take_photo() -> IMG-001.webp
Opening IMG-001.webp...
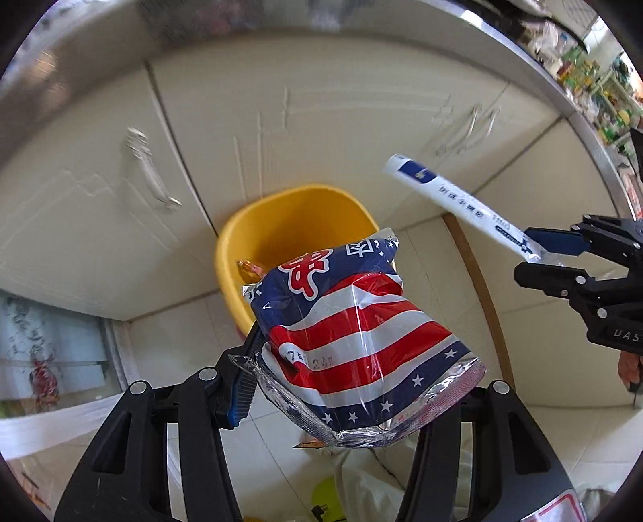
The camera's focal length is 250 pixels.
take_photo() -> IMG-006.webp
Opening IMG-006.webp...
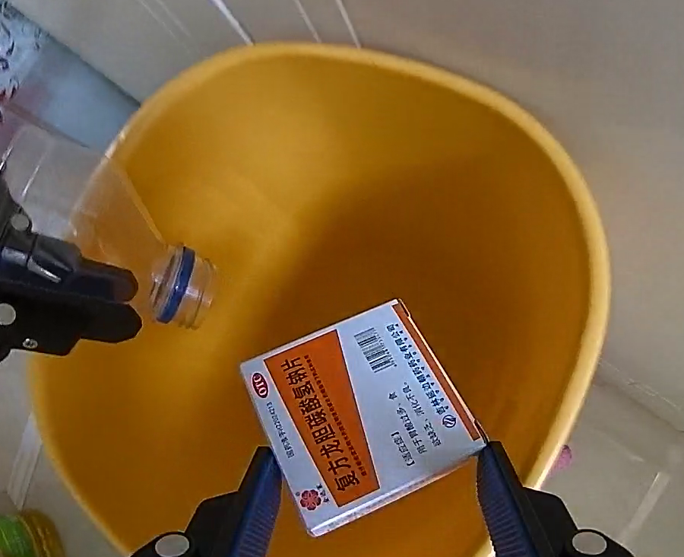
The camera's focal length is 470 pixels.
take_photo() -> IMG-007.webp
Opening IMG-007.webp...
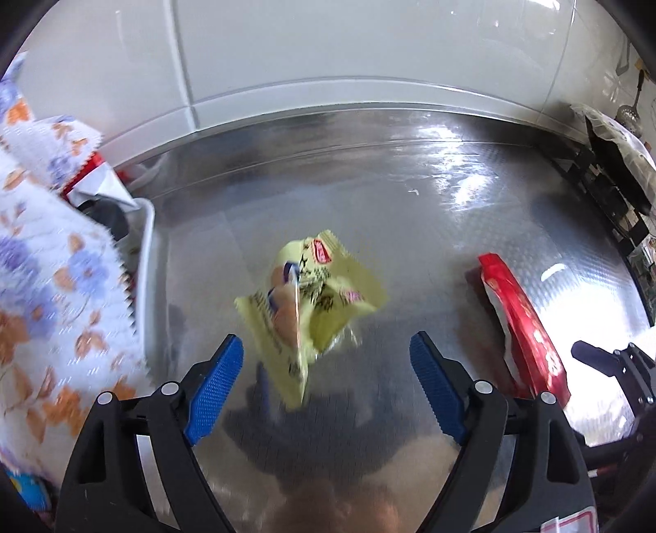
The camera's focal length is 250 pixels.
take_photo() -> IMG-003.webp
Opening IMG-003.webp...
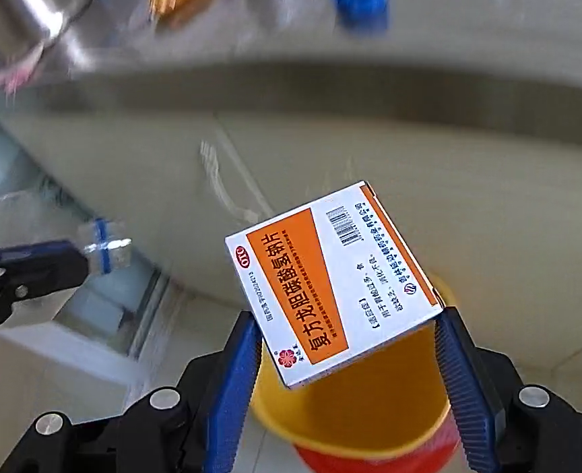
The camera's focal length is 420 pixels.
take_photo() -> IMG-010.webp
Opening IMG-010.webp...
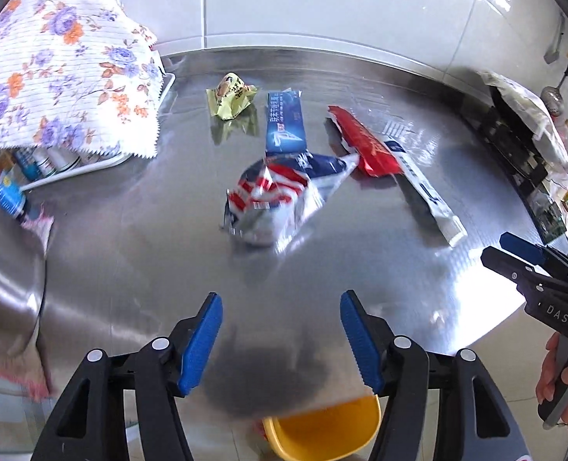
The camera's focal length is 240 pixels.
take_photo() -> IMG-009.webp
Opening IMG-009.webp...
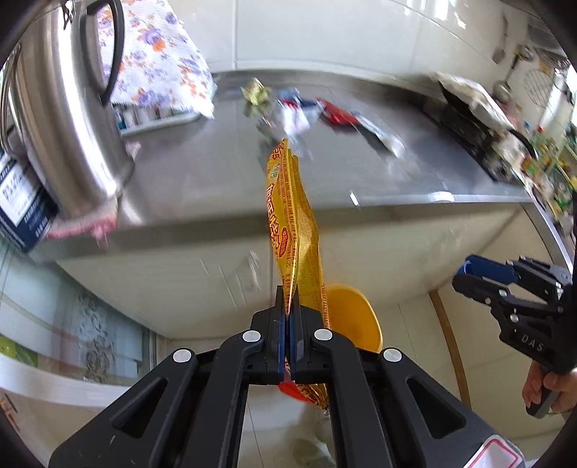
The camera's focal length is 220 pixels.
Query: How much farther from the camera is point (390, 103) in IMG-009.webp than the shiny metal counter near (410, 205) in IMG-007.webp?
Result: 342 mm
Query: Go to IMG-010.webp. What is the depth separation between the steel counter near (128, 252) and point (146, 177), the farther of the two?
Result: 46 mm
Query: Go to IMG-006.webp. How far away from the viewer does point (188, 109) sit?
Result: 200 mm
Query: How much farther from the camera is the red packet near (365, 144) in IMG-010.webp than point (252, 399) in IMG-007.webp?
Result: 127 mm
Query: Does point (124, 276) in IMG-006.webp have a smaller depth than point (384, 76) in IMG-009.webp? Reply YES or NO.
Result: YES
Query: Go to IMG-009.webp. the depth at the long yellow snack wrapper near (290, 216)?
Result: 128 mm
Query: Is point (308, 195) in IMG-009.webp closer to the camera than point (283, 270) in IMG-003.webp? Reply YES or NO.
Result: NO
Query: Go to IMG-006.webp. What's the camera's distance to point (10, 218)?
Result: 123 mm
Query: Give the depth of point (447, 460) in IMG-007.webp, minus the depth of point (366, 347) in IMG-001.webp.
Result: 31 mm
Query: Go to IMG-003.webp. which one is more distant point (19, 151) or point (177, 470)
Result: Point (19, 151)
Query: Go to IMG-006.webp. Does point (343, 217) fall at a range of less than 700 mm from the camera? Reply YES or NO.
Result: YES
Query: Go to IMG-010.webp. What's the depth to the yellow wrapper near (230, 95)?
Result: 266 mm
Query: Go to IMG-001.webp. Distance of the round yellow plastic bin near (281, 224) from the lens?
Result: 401 mm
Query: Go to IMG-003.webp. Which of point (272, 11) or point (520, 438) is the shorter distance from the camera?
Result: Point (520, 438)
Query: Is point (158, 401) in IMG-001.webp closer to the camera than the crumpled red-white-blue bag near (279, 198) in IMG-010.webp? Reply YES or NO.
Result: YES
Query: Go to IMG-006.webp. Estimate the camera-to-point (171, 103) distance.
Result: 193 mm
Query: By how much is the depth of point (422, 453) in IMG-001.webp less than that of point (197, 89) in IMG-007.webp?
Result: 110 mm
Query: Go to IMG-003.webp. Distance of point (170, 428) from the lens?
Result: 74 mm
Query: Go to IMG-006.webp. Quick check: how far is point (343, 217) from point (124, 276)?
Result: 189 mm
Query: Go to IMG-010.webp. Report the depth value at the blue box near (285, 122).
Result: 242 mm
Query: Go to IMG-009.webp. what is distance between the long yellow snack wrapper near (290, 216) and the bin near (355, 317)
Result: 478 mm
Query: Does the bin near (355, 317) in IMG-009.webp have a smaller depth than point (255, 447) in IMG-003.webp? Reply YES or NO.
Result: YES
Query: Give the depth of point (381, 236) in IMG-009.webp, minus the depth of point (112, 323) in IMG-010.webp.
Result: 209 mm
